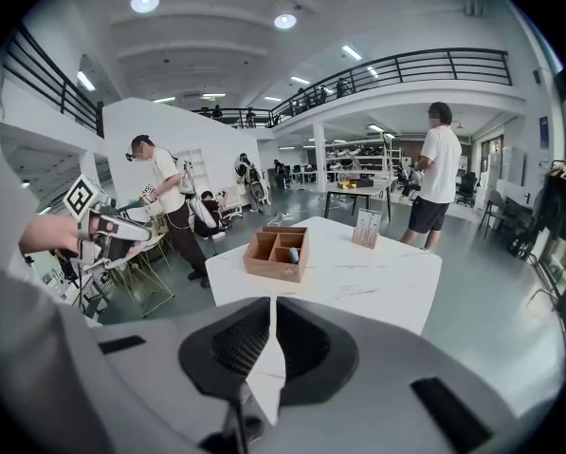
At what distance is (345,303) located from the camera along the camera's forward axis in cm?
33.4

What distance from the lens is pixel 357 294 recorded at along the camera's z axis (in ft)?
1.151

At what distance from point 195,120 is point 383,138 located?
4711 millimetres

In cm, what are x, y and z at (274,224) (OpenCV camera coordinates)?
(-17.1, -4.8, 286.1)

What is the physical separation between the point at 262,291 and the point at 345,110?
4787 millimetres

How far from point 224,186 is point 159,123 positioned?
2.295 meters

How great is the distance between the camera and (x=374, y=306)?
30.7 centimetres

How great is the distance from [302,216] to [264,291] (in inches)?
108.82

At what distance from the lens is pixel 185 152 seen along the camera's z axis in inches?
111.54

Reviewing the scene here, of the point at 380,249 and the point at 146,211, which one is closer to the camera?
the point at 380,249

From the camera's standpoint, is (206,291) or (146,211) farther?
(146,211)

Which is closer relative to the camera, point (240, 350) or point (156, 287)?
point (240, 350)

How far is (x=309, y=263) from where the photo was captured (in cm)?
51.0

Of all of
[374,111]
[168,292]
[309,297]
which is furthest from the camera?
[374,111]

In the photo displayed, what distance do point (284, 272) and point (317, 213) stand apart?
2.862 metres

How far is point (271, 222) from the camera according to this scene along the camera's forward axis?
297.6cm

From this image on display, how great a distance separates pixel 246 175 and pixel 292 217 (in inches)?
59.97

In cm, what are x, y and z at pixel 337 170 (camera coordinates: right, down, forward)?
(174.7, -181.6, 432.2)

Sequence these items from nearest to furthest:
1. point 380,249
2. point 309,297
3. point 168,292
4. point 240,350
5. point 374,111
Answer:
point 240,350 < point 309,297 < point 380,249 < point 168,292 < point 374,111

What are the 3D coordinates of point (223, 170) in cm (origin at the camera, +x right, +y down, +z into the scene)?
(-161.7, -155.0, 358.1)

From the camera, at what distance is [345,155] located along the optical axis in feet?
12.802

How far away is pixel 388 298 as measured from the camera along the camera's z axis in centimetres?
31.5

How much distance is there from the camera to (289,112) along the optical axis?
4933 mm
